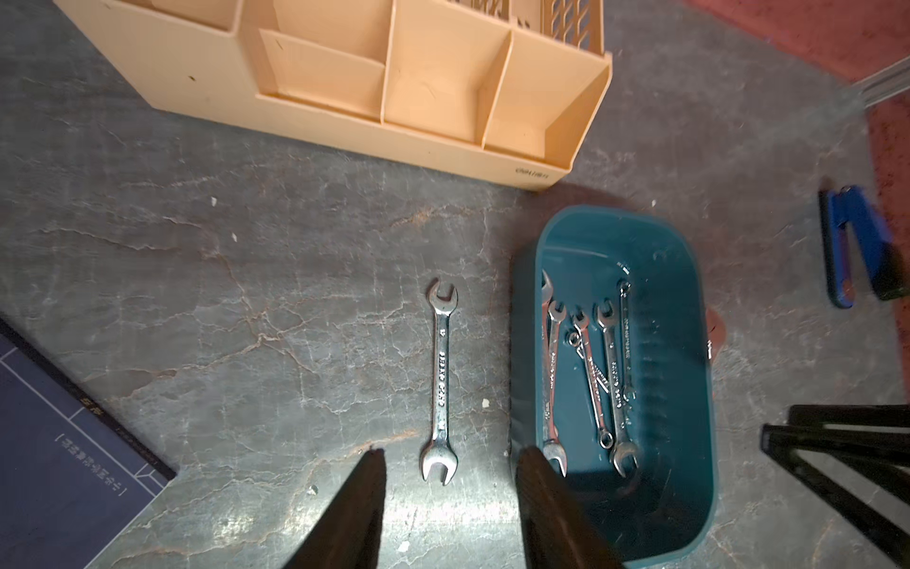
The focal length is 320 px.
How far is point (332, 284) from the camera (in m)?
0.253
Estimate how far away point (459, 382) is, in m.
0.272
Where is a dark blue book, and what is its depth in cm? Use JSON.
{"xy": [80, 477], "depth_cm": 18.8}
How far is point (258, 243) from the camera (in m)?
0.242
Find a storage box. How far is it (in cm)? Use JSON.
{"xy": [453, 87], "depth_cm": 27.0}
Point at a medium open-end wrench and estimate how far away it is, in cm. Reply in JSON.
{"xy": [437, 453], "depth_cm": 25.3}
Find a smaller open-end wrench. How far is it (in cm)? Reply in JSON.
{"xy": [605, 437], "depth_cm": 30.1}
